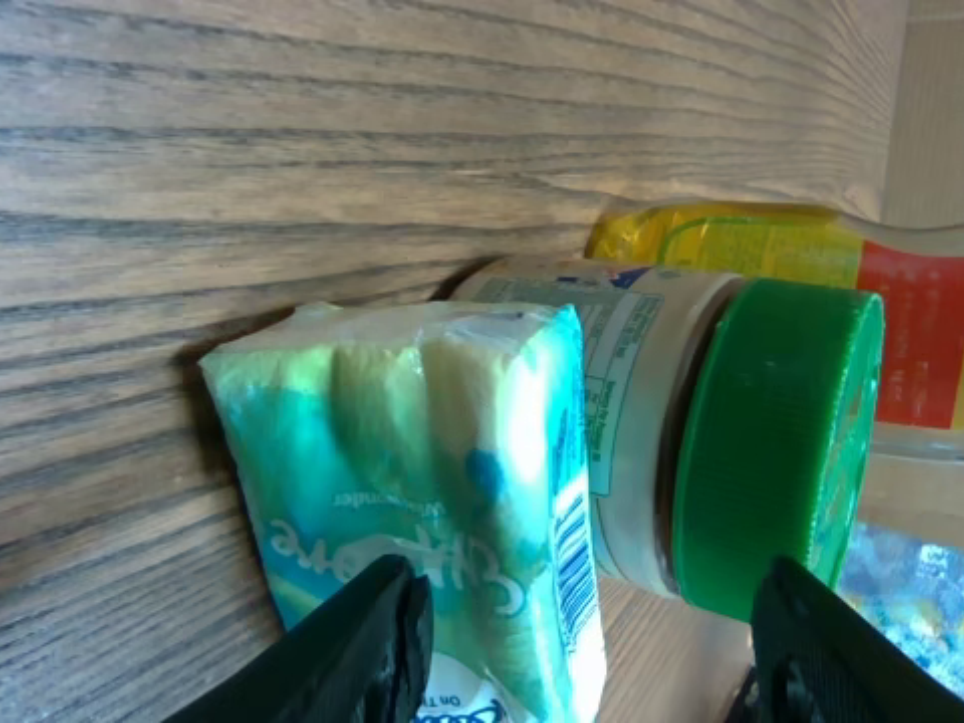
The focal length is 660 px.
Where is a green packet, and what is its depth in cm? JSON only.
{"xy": [400, 408], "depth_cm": 8.7}
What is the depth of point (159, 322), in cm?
9.4
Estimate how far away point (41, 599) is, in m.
0.086
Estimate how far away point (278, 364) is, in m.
0.090
